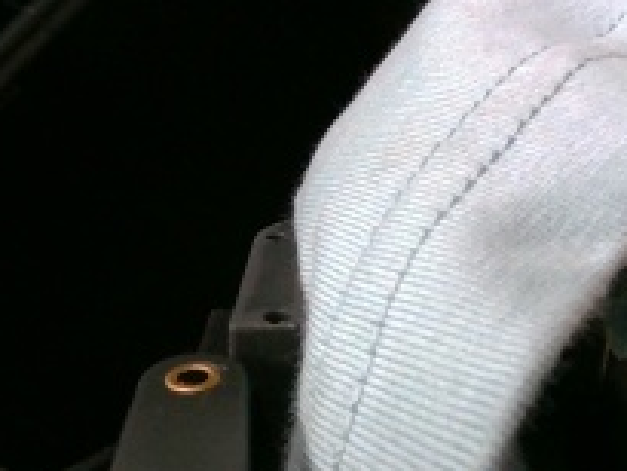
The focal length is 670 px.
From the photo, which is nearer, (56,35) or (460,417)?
(460,417)

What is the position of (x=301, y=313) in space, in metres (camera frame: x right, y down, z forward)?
(-0.001, 0.010, 0.083)

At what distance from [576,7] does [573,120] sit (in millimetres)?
18

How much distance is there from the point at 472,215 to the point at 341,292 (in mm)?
17

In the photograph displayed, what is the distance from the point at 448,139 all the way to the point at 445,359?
0.079 ft

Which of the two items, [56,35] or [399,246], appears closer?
[399,246]

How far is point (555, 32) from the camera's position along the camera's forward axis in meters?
0.074

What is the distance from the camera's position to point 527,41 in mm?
74

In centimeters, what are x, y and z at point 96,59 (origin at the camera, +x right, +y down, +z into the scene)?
(-25.7, -20.9, 79.4)

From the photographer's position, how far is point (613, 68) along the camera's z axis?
0.069m

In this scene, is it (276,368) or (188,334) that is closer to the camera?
(276,368)

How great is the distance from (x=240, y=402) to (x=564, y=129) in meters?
0.043

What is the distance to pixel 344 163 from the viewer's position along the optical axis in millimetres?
83

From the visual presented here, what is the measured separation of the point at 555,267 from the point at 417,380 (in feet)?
0.055

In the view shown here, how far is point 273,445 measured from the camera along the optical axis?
0.265 ft

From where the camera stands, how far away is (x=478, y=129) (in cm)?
7.0

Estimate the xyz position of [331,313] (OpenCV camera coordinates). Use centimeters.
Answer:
(0.2, 0.9, 7.4)

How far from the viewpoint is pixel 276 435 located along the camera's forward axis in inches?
3.18

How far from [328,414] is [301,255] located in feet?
0.082

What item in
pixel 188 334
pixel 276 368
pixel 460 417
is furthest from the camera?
pixel 188 334

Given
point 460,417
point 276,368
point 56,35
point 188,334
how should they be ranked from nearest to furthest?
point 460,417 → point 276,368 → point 56,35 → point 188,334

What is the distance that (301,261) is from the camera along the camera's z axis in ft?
0.290

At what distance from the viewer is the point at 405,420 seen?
6.3 cm
